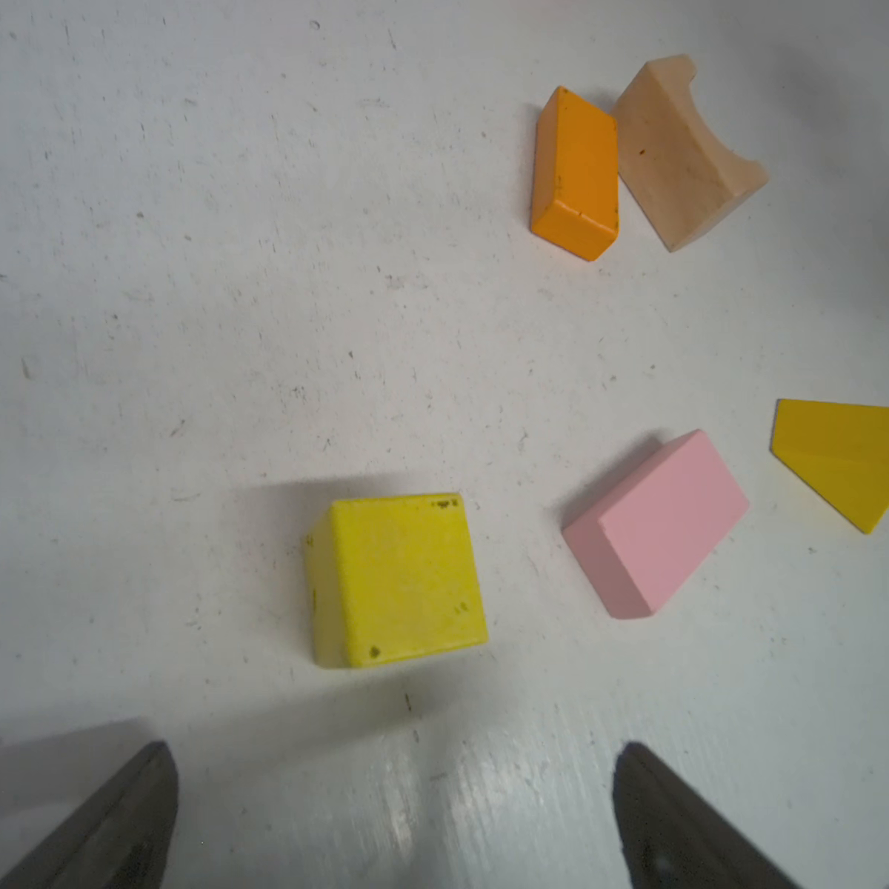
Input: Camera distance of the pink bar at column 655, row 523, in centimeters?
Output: 14.2
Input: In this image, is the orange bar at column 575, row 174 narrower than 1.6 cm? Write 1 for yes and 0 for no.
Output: 0
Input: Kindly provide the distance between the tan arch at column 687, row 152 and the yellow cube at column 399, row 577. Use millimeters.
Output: 199
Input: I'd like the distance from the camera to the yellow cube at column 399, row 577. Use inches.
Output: 3.8
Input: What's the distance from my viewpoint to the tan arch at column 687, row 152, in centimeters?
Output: 18.9
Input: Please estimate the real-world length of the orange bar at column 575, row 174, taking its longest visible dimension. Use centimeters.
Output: 6.1
